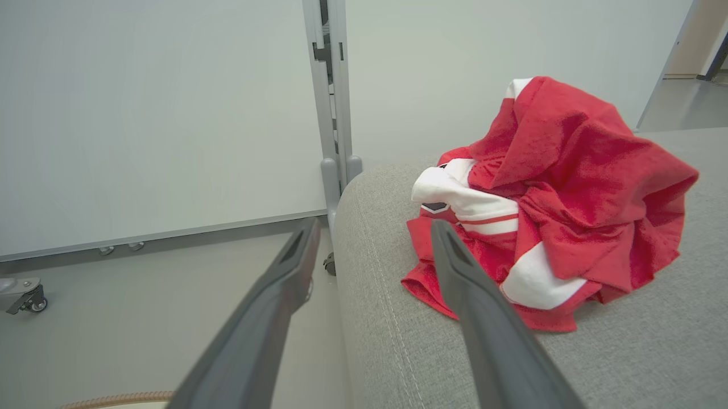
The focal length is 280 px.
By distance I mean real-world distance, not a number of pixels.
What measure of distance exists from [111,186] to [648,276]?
928mm

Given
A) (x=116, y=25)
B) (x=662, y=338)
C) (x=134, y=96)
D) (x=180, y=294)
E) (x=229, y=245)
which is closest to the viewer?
(x=662, y=338)

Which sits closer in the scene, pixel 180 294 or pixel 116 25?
pixel 116 25

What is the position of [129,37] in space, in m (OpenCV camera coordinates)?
(-0.445, -0.322, 0.512)

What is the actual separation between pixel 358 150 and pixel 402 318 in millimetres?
551

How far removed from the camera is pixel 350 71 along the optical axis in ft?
2.043

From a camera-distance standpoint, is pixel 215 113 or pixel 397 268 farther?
pixel 215 113

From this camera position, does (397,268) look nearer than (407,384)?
No

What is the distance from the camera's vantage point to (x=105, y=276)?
2.390 ft

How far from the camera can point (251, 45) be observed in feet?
1.848

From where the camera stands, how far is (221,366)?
57 millimetres

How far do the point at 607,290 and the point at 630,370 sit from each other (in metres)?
0.049

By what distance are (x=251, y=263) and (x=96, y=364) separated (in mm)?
358

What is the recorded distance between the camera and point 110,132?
592 mm

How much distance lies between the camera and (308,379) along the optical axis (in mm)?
504

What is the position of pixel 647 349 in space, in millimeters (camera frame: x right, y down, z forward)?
(187, 94, 171)

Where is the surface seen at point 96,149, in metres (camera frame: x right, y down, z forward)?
(-0.595, -0.124, 0.604)

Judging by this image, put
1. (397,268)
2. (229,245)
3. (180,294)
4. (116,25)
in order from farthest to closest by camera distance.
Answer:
1. (229,245)
2. (180,294)
3. (116,25)
4. (397,268)

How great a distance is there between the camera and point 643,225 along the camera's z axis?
174mm

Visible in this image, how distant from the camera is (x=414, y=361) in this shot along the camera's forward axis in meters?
0.208

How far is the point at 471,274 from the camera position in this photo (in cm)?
8.0

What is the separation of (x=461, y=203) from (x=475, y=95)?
59.9 centimetres

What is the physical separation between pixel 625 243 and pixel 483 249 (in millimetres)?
87
